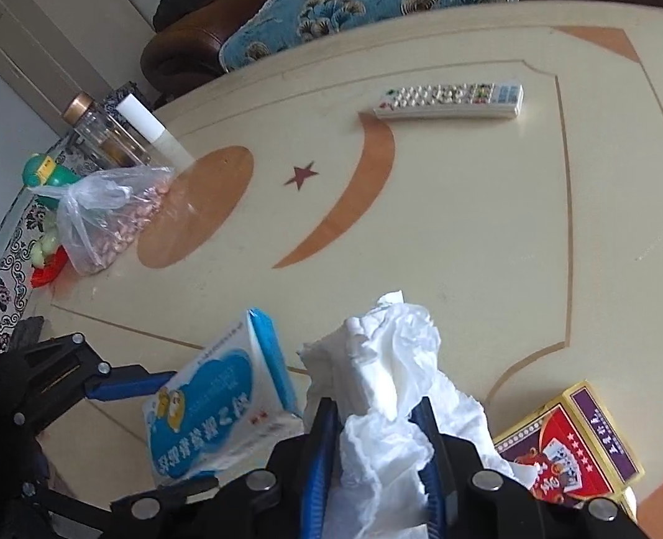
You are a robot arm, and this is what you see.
How much farther the spot at column 248, row 151 is than the spot at column 506, row 165 from the camera: 0.20 m.
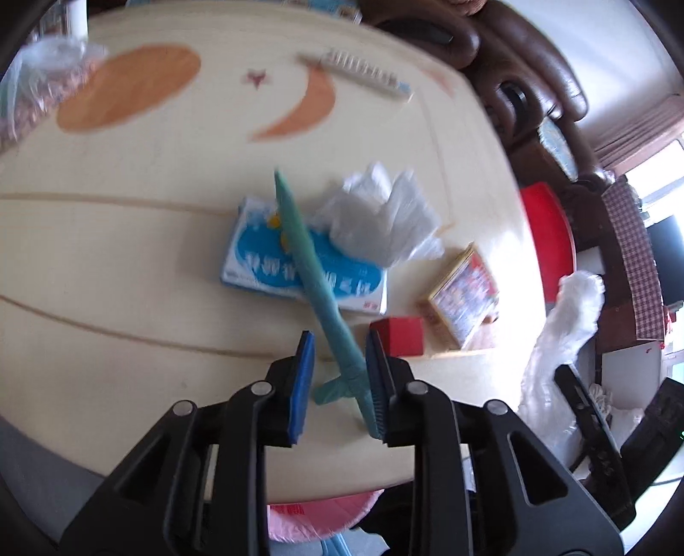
How much farther the spot at column 292, row 187 is than the spot at column 230, row 415 from the camera: 0.15 m.
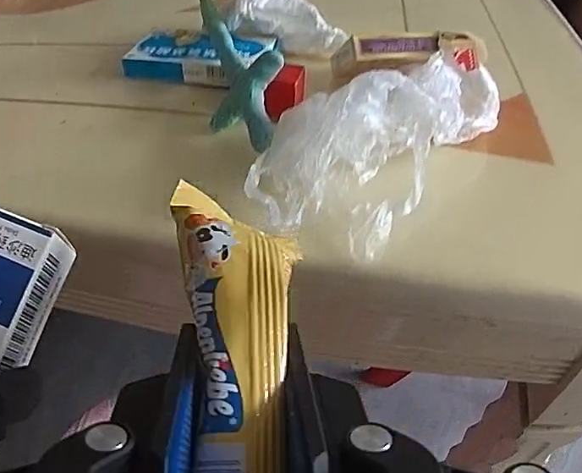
How much farther the spot at column 542, row 48 is than the spot at column 155, row 250 from the camera: 0.20 m.
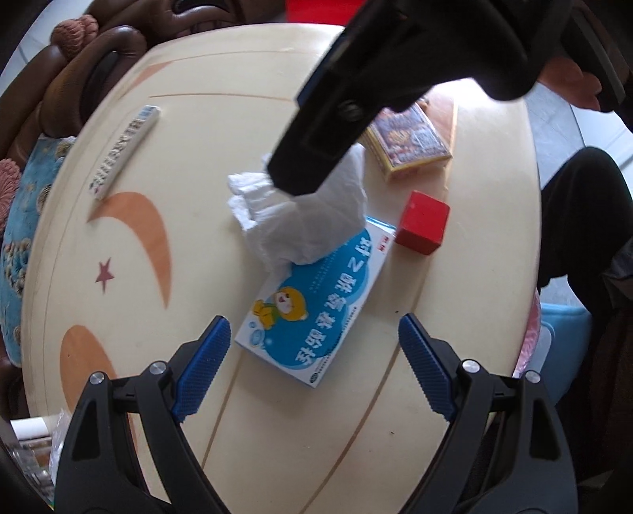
How much farther the spot at column 448, row 127 is than the spot at column 397, row 390 from the camera: 0.05 m.
